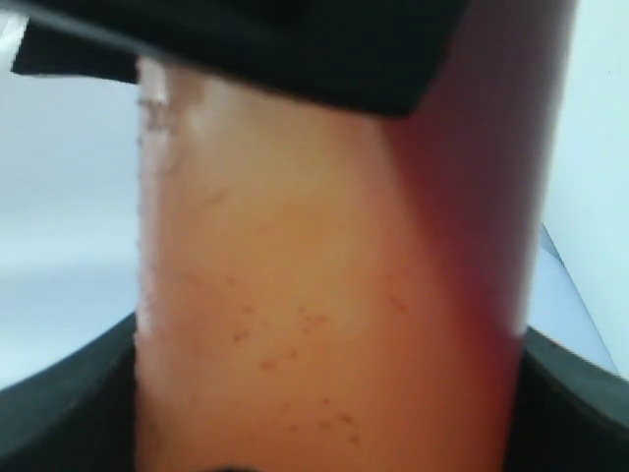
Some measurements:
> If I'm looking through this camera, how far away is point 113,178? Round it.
Roughly 46 centimeters.
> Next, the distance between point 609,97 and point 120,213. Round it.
Roughly 40 centimeters.
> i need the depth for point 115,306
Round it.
Roughly 46 centimeters.
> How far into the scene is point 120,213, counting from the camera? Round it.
Roughly 46 centimeters.
